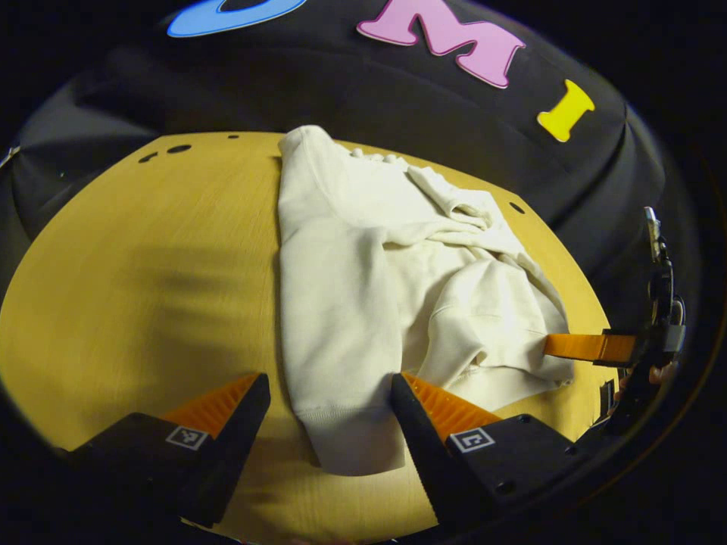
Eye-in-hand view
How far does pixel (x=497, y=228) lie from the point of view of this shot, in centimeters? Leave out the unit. 32.7
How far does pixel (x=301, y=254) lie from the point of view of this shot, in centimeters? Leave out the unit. 18.7
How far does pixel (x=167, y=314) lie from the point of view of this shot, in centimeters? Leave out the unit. 12.7
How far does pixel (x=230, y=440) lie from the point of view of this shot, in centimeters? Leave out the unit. 5.9
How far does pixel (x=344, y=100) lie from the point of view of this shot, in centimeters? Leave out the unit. 38.0
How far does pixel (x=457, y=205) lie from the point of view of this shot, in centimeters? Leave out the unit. 28.4
